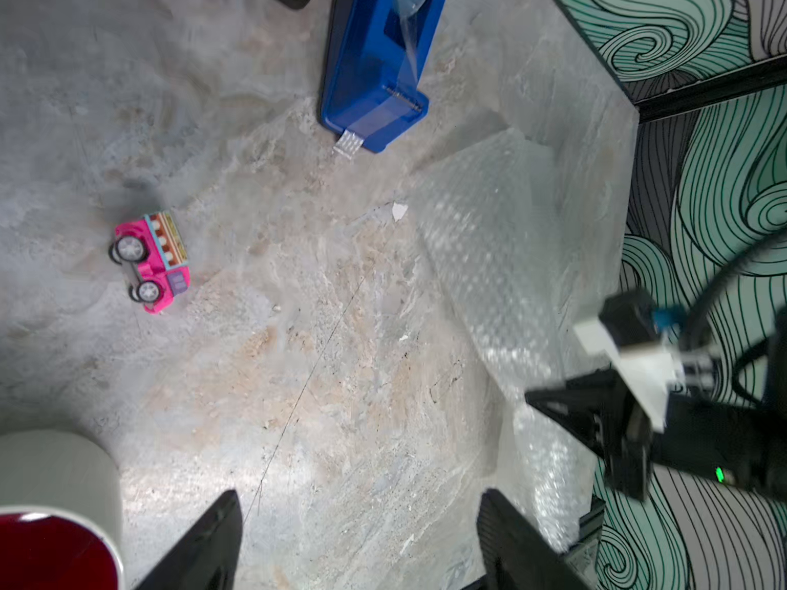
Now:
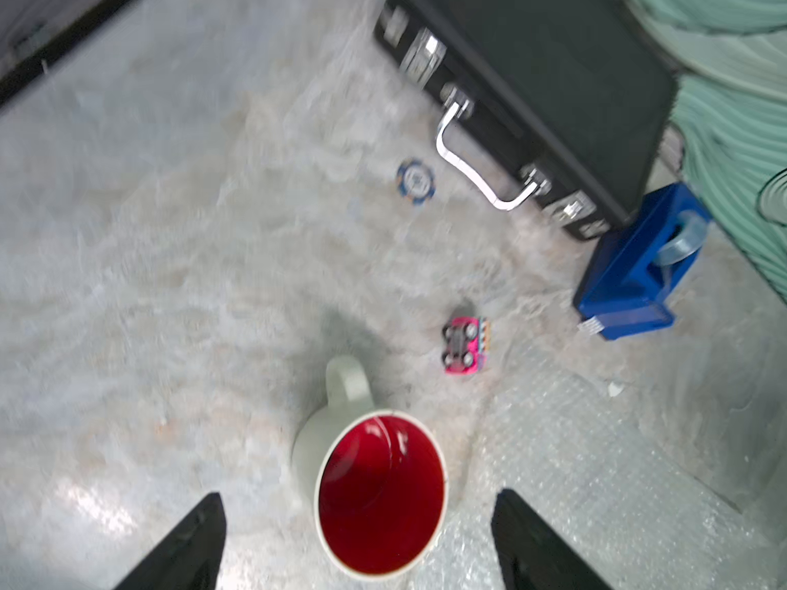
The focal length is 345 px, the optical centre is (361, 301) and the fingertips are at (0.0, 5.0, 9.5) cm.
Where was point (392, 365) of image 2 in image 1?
[39, 349]
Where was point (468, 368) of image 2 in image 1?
[158, 300]
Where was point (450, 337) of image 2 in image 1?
[120, 262]
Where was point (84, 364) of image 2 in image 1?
out of view
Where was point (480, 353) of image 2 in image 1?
[170, 270]
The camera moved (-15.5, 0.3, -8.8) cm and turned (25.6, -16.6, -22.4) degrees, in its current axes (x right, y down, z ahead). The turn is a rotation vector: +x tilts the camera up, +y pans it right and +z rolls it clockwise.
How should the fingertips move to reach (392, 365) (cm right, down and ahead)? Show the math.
In image 1: (39, 349)
Lens distortion: small
With the camera's turn undone = (39, 349) rotated by (-25.6, 16.6, 22.4) degrees = (149, 393)
Disparity in x = 149 - 392 = -243 px
Pixels from centre = 149 - 361 = -212 px
Depth = (focal length * move right - pixels from centre * move ahead) / disparity = (345 * (-15.5) - (-212) * (-8.8)) / (-243) = (-5347.5 - 1865.6) / (-243) = -7213.1 / (-243) = 29.7 cm
Right of the camera ≈ 2.6 cm
Down from the camera ≈ 5.1 cm
From the fingertips = (right, down, depth) - fingertips = (2.6, 5.1, 29.7) - (0.0, 5.0, 9.5) = (2.6, 0.1, 20.2) cm
Between the fingers? no
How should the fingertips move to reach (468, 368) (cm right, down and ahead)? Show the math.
In image 1: (158, 300)
Lens distortion: small
With the camera's turn undone = (158, 300) rotated by (-25.6, 16.6, 22.4) degrees = (253, 394)
Disparity in x = 253 - 468 = -215 px
Pixels from centre = 253 - 361 = -108 px
Depth = (focal length * move right - pixels from centre * move ahead) / disparity = (345 * (-15.5) - (-108) * (-8.8)) / (-215) = (-5347.5 - 950.4) / (-215) = -6297.9 / (-215) = 29.3 cm
Right of the camera ≈ 9.1 cm
Down from the camera ≈ 5.3 cm
From the fingertips = (right, down, depth) - fingertips = (9.1, 5.3, 29.3) - (0.0, 5.0, 9.5) = (9.1, 0.3, 19.8) cm
Between the fingers? no
